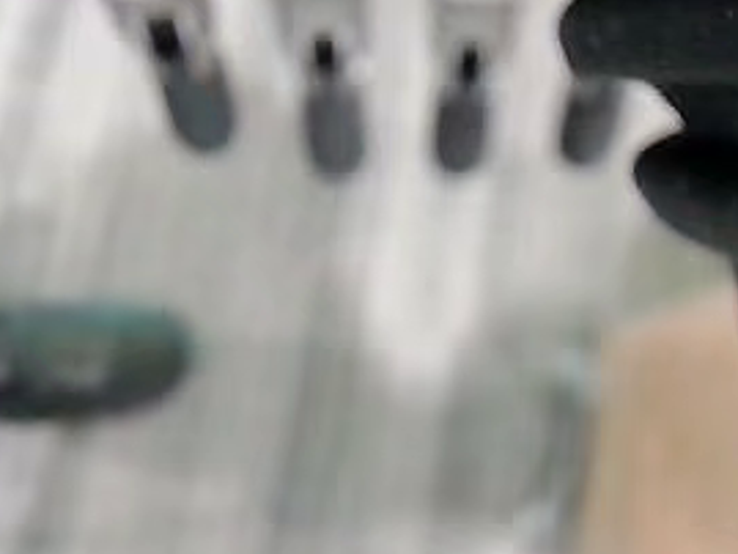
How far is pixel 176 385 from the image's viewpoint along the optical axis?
18.26 inches

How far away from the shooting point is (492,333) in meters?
0.522

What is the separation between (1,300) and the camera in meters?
0.448

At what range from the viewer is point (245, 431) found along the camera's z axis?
0.467 m

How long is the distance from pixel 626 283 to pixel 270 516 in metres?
0.279

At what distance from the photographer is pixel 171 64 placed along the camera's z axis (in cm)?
13.9

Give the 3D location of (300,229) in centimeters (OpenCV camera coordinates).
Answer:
(-4.1, -2.9, 50.4)

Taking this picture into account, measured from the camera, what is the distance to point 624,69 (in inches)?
2.76

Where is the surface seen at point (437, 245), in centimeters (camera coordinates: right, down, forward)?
(4.3, -2.0, 52.6)

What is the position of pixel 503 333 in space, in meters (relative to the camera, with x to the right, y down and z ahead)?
(0.085, 0.035, 0.524)

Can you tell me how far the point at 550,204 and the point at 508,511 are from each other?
0.659 feet

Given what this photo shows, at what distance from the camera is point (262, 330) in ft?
1.588

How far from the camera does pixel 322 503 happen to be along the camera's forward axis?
1.535ft

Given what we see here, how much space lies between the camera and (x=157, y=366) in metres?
0.463
